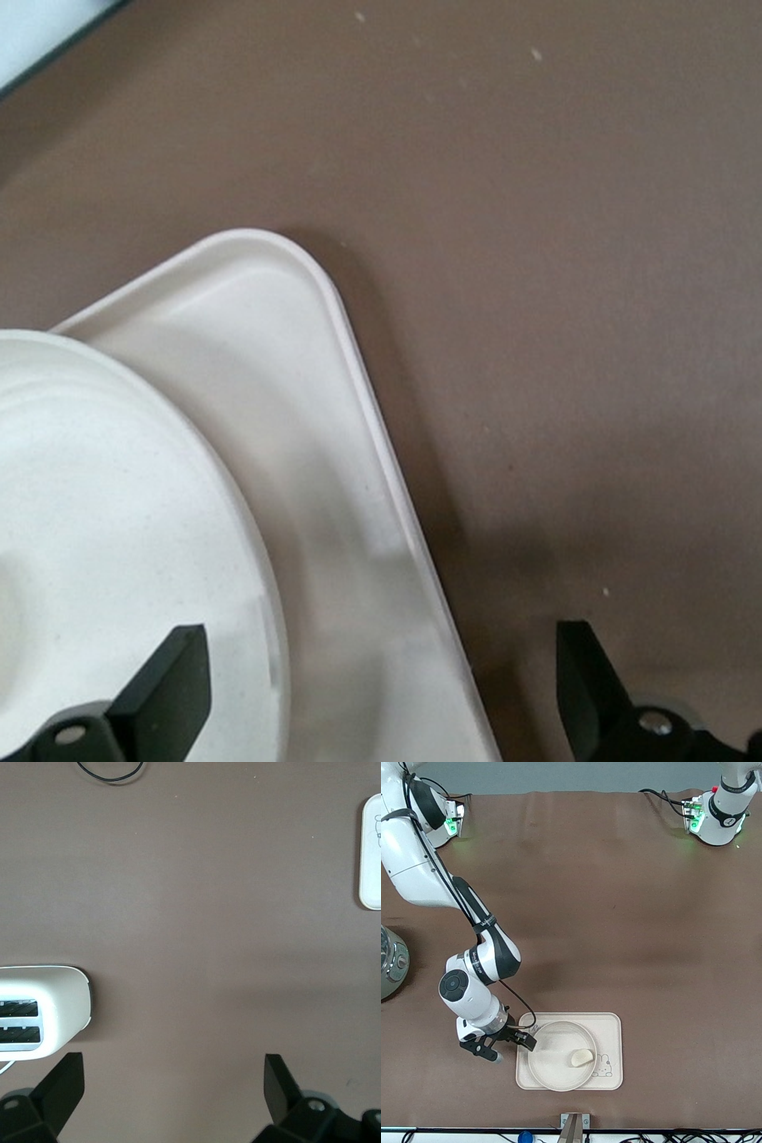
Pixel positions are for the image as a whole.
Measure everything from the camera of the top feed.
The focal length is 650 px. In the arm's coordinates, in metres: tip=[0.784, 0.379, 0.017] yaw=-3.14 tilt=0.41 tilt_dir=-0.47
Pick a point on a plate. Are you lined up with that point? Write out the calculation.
Plate: at (72, 503)
Where the gripper would land: (399, 627)
Offset right in the image ≈ -0.116 m
Offset up in the image ≈ 0.031 m
Image right, in the arm's axes = (cos(yaw), sin(yaw)) = (cos(-3.14), sin(-3.14)) = (-1.000, -0.002)
Image up, in the arm's axes = (-sin(yaw), cos(yaw)) = (0.002, -1.000)
Move = offset right × image right + offset up × image up = -0.116 × (-1.000, -0.002) + 0.031 × (0.002, -1.000) = (0.116, -0.031) m
Goal = tip + move = (0.784, 0.379) + (0.116, -0.031) = (0.900, 0.348) m
Length of the move = √(0.116² + (-0.031)²) = 0.120 m
Lined up (within 0.02 m)? 0.120 ≥ 0.02, so no
